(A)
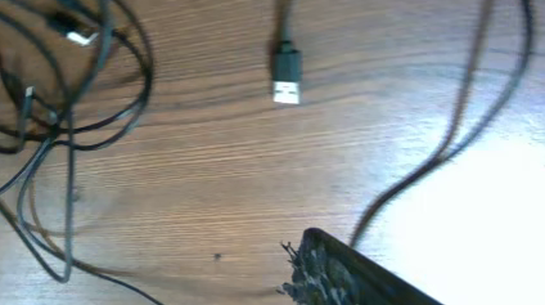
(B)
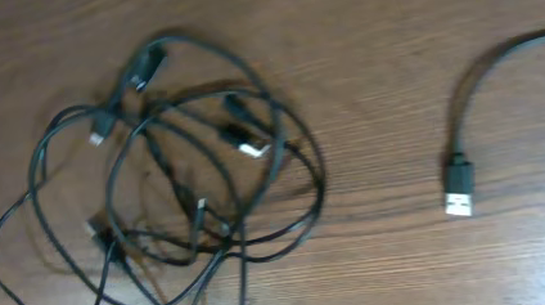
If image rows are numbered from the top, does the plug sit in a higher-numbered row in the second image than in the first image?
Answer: yes
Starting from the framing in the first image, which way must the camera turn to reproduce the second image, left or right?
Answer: left
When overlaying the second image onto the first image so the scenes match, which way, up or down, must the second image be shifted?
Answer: up
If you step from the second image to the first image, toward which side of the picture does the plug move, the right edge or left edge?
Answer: left edge
